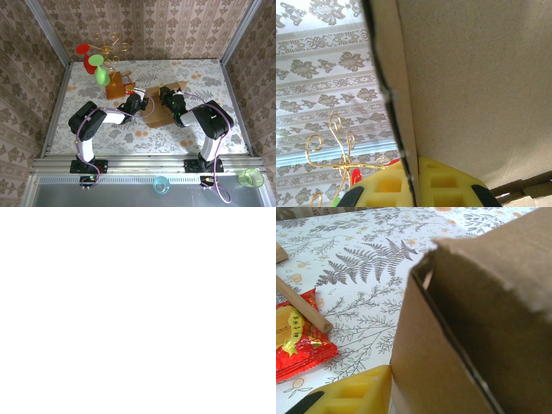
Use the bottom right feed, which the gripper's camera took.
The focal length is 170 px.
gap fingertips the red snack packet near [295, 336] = 11.8 centimetres
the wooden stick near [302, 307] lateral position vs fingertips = 11.6 centimetres to the left
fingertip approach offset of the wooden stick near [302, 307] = 8.2 centimetres
